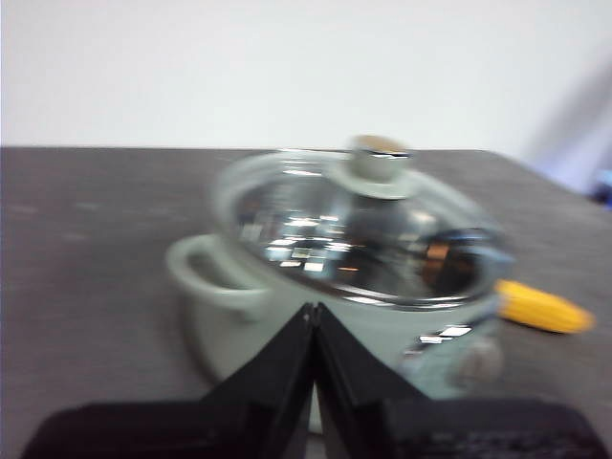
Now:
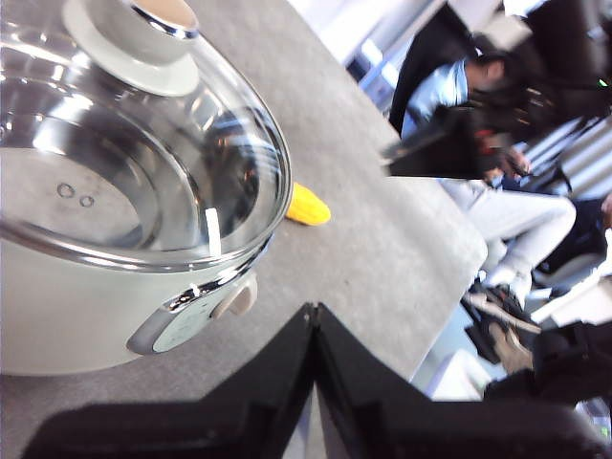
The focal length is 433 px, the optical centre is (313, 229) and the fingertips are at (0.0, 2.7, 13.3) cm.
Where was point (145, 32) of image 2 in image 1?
[374, 162]
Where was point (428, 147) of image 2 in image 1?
out of view
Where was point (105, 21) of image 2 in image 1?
[356, 166]
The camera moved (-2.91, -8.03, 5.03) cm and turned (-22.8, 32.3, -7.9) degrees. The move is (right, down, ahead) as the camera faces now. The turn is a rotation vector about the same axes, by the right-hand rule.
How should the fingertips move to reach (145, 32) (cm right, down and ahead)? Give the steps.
In image 1: (374, 162)
Lens distortion: small
Without the rotation = (374, 162) rotated by (22.8, -32.3, 7.9) degrees = (130, -65)
Parallax in y = -65 - 32 = -97 px
Pixels from centre = -65 - 229 = -294 px
Depth = (focal length · move down - pixels from centre · move ahead) / parallax = (433 · (-8.03) - (-294) · 5.03) / (-97) = (-3476.99 - (-1478.82)) / (-97) = -1998.17 / (-97) = 20.6 cm
Right of the camera = (x - centre x) · depth / focal length = (145 - 313) · 20.6 / 433 = -8.0 cm
Down from the camera = (y - centre y) · depth / focal length = (32 - 229) · 20.6 / 433 = -9.4 cm
From the fingertips = (right, down, depth) - fingertips = (-8.0, -9.4, 20.6) - (0.0, 2.7, 13.3) = (-8.0, -12.1, 7.3) cm
Between the fingers? no
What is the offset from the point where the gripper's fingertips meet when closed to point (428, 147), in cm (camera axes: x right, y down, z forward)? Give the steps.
In image 1: out of view, so can't triangulate
Depth ≈ 36.1 cm
Right of the camera = (x - centre x) · depth / focal length = (428 - 313) · 36.1 / 433 = 9.6 cm
Down from the camera = (y - centre y) · depth / focal length = (147 - 229) · 36.1 / 433 = -6.8 cm
From the fingertips = (right, down, depth) - fingertips = (9.6, -6.8, 36.1) - (0.0, 2.7, 13.3) = (9.6, -9.5, 22.8) cm
Between the fingers? no
